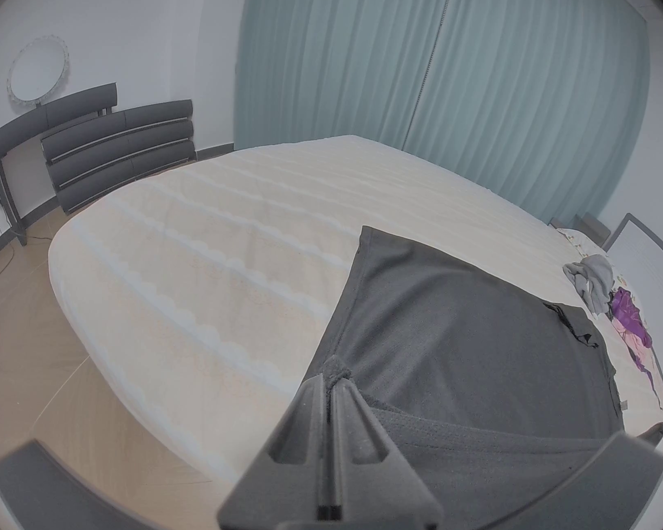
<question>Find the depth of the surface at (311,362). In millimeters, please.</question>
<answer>The range from the camera to the surface at (311,362) is 159 millimeters.</answer>
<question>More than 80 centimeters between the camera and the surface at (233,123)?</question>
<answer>yes</answer>
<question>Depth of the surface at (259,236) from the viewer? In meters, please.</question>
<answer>Along the camera's viewing axis, the surface at (259,236) is 0.261 meters out.</answer>
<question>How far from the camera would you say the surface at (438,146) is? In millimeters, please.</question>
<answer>The surface at (438,146) appears at a camera distance of 1275 millimeters.</answer>
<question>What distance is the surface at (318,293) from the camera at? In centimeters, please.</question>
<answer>The surface at (318,293) is at a depth of 21.4 centimeters.</answer>
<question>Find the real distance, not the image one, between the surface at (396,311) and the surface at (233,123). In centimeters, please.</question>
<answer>In the real scene, the surface at (396,311) and the surface at (233,123) are separated by 241.3 centimeters, point to point.</answer>
